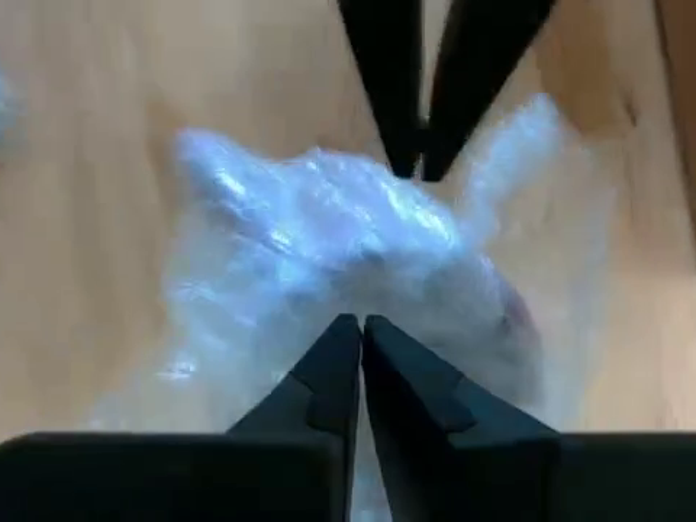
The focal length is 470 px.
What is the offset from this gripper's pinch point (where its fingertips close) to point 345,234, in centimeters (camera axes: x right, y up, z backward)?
(-0.8, 3.1, -9.5)

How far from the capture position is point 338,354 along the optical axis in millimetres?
83

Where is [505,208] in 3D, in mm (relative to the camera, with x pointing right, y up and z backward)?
(73, 25, -223)

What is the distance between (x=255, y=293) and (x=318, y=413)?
149 millimetres

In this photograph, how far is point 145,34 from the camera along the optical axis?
19.5 centimetres

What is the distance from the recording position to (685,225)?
0.235m

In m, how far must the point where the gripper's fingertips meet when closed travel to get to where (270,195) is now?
0.113

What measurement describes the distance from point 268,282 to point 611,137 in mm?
174

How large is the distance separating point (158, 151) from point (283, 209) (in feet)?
0.196

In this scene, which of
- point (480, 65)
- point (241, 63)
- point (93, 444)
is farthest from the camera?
point (241, 63)

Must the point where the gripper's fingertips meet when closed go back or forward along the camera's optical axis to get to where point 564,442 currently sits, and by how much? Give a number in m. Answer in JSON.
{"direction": "back", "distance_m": 0.074}

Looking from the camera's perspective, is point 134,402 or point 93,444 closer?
point 93,444

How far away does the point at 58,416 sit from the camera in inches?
8.14

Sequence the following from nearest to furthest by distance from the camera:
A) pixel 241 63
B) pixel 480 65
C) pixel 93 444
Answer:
pixel 93 444 → pixel 480 65 → pixel 241 63

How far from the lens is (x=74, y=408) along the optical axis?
20.7cm

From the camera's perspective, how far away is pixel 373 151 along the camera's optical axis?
21.2cm

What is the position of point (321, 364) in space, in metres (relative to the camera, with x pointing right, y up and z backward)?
(-0.005, -0.017, -0.078)

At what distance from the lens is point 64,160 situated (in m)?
0.196

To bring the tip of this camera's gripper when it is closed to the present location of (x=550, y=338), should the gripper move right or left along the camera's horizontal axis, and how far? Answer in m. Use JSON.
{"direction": "right", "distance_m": 0.092}

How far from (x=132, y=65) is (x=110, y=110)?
0.021 meters

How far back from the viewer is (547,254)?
22.8cm

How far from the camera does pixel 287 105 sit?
205 millimetres

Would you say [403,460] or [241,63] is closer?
[403,460]

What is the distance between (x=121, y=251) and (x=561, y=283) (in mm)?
206

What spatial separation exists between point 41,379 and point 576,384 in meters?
0.254

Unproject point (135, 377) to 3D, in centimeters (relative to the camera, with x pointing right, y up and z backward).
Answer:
(-9.7, -5.3, -20.9)
